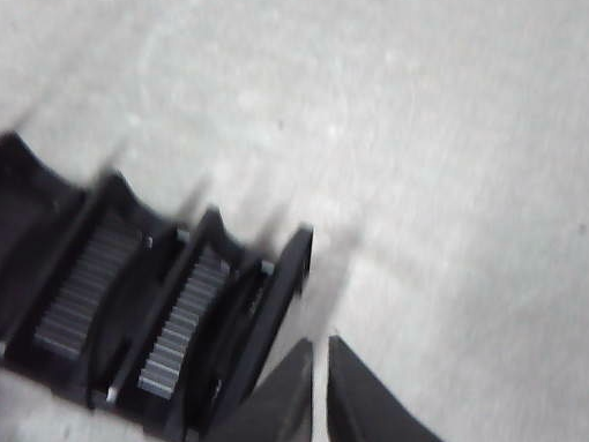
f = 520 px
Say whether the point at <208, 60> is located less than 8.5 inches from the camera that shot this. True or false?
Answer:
False.
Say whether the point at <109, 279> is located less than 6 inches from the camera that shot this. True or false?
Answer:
False.
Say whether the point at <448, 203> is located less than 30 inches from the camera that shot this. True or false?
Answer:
True.
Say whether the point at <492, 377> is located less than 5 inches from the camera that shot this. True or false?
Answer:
False.
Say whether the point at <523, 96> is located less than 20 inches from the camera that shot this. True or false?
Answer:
True.
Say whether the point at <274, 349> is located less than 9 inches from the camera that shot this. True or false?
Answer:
False.
